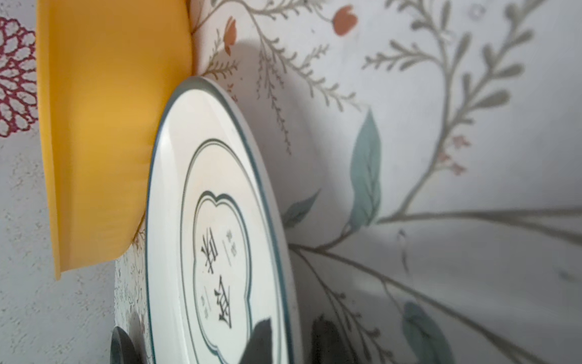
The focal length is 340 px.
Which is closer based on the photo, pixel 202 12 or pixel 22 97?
pixel 202 12

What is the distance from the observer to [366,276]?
0.088m

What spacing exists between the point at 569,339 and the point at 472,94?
3.9 centimetres

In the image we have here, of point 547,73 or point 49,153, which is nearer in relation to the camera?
point 547,73

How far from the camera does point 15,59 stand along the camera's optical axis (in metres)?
0.501

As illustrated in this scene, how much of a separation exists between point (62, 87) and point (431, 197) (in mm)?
156

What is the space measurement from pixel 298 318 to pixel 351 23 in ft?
0.234

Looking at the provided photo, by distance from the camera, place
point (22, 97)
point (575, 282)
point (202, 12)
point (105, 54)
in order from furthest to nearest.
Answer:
point (22, 97) → point (202, 12) → point (105, 54) → point (575, 282)

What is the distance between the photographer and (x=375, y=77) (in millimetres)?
81

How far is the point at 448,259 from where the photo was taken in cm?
6.8

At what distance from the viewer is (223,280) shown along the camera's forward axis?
15.1 centimetres

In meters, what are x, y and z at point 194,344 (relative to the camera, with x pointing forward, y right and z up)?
(0.190, -0.051, -0.079)

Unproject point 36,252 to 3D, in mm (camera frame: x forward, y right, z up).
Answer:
(553, -401, -101)

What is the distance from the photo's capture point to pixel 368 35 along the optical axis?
0.268 feet

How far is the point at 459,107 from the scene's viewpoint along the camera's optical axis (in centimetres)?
6.4

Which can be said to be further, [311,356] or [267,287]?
[267,287]

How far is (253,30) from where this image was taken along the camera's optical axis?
0.133m

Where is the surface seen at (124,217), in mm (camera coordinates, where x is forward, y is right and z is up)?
(295, -141, -27)

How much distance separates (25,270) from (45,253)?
33 mm

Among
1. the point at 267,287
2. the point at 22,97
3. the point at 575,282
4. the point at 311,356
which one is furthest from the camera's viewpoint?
the point at 22,97

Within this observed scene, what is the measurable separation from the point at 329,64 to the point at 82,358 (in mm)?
706

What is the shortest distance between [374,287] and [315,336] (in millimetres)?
24

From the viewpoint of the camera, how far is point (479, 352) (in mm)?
65
